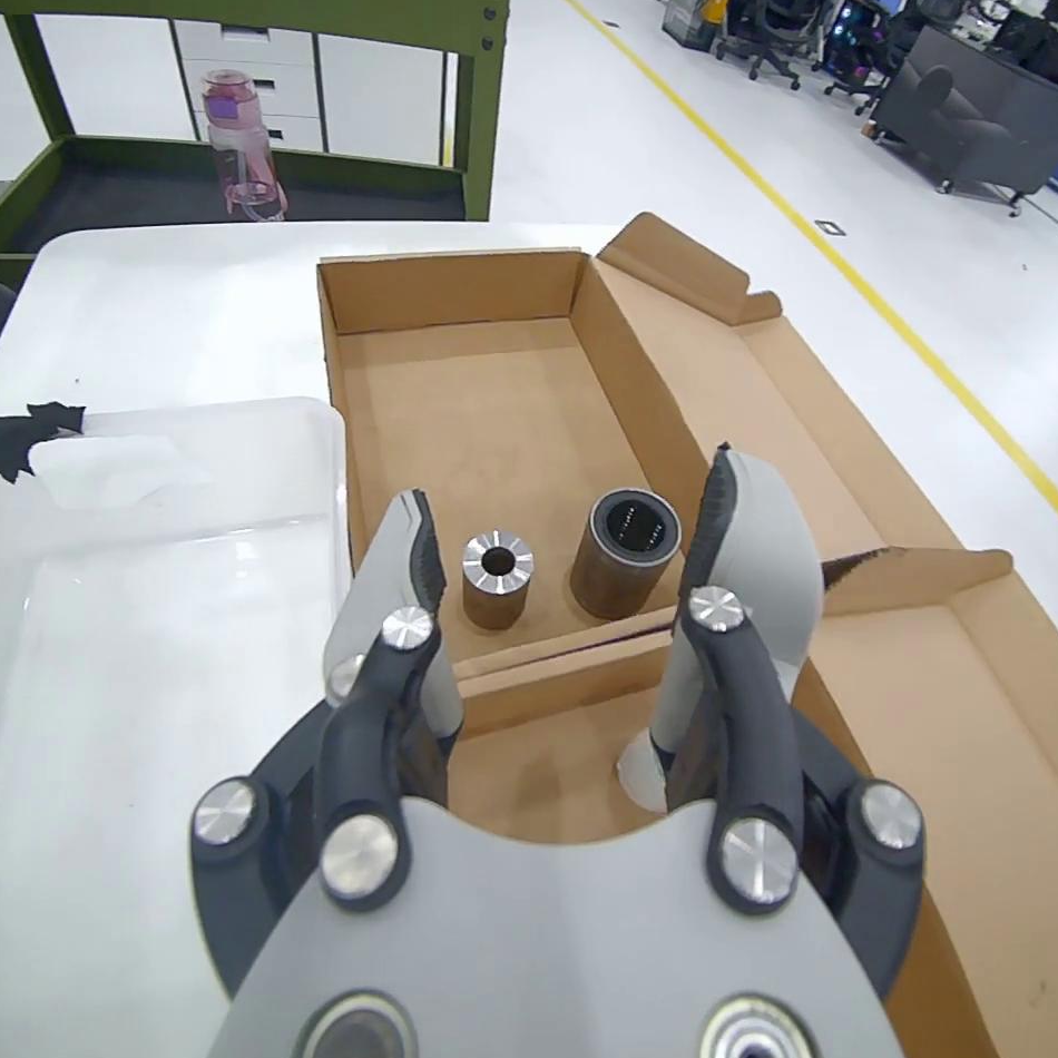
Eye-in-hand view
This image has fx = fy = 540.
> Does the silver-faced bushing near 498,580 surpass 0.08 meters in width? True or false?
False
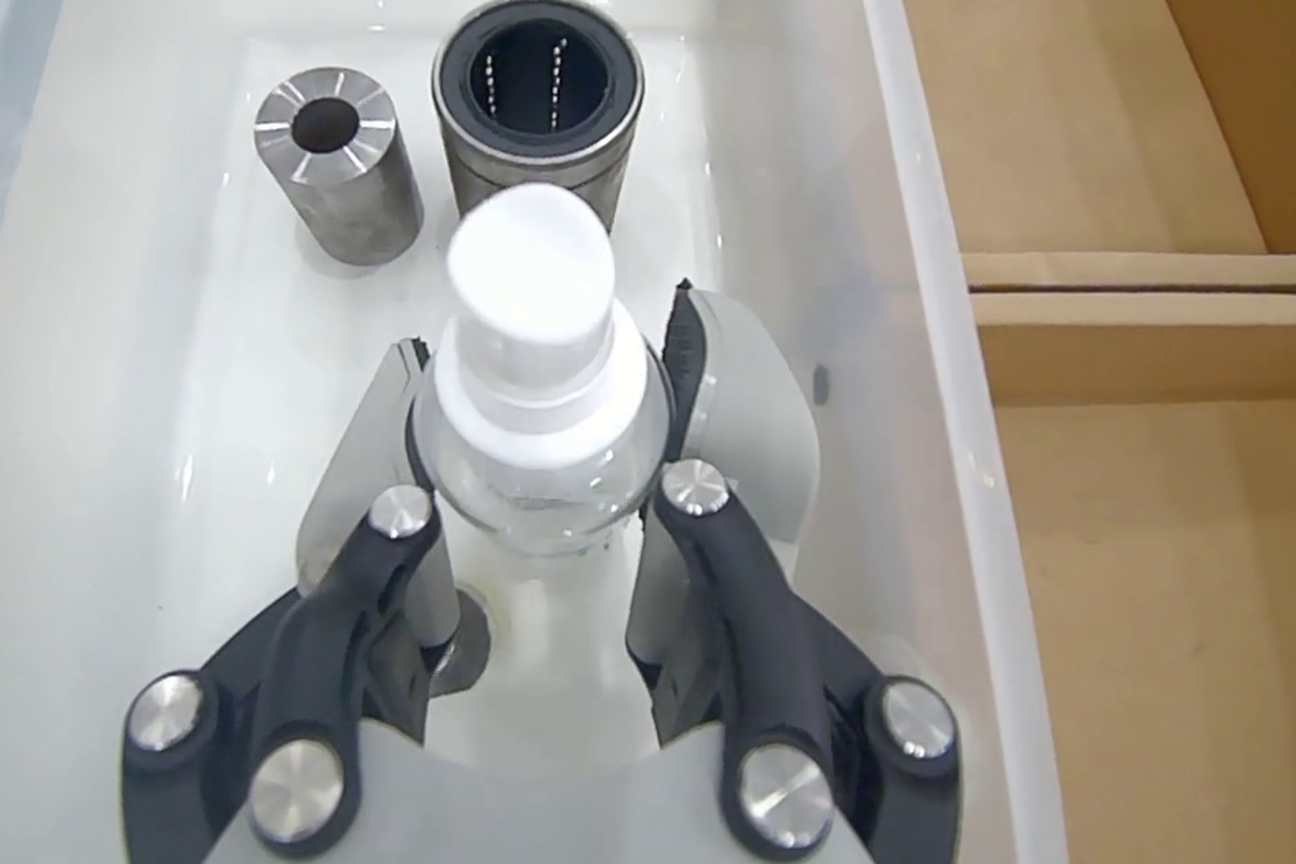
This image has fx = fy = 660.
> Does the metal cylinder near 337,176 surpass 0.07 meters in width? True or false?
False
